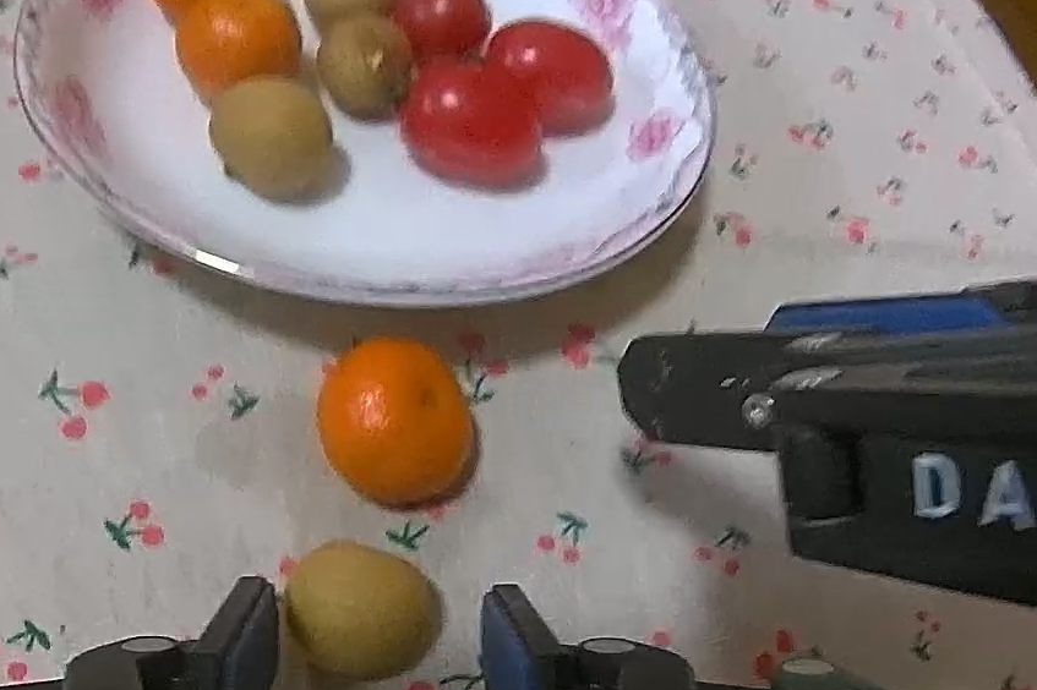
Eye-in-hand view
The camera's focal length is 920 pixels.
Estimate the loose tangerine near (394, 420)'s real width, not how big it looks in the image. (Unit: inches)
About 1.3 in across.
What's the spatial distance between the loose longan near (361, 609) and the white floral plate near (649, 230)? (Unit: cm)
Just about 10.6 cm.
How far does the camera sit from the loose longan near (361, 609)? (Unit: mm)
Depth: 164 mm.
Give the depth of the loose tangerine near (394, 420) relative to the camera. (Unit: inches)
It's 7.2 in away.
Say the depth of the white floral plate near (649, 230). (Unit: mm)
200 mm.
